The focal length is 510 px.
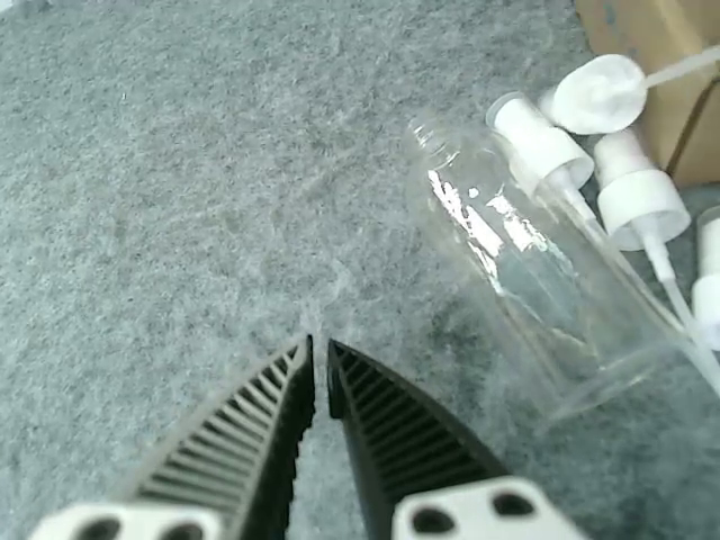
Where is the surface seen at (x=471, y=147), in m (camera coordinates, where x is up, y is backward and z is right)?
(0.047, -0.191, 0.042)

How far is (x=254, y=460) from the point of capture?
87 mm

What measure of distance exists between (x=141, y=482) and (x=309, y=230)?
13.7cm

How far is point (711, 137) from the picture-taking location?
15.9 centimetres

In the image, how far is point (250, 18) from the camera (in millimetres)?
323

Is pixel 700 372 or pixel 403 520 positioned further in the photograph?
pixel 700 372

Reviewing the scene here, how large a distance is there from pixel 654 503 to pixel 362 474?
94 millimetres

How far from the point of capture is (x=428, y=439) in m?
0.094

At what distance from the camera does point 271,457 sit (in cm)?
8.8

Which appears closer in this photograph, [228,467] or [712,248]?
[228,467]

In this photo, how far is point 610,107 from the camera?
17.5cm

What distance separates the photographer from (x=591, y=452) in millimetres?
145

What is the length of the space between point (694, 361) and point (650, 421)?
0.022m

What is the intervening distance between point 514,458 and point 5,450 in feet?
0.643

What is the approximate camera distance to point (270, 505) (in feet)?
0.281

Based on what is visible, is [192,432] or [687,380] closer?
[192,432]

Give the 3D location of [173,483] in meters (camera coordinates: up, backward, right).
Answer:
(-0.034, -0.083, -0.030)
